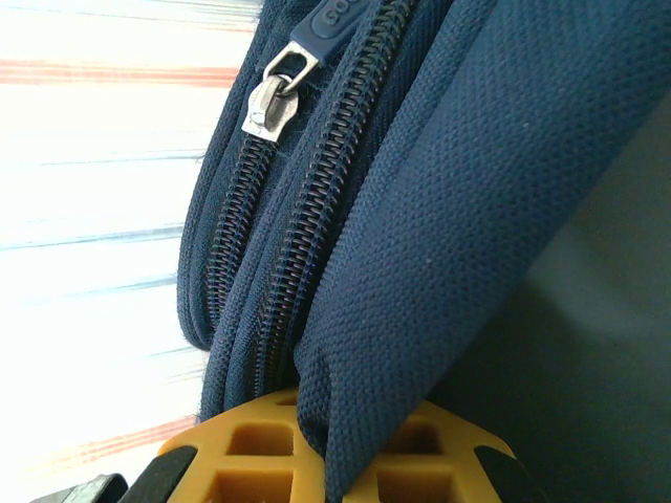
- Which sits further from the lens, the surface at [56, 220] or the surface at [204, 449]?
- The surface at [56, 220].
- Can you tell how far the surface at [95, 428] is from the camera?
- 58.5 centimeters.
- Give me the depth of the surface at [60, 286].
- 55.8 centimeters.
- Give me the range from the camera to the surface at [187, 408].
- 62.9 centimeters.
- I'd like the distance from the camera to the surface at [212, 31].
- 61.2 centimeters.
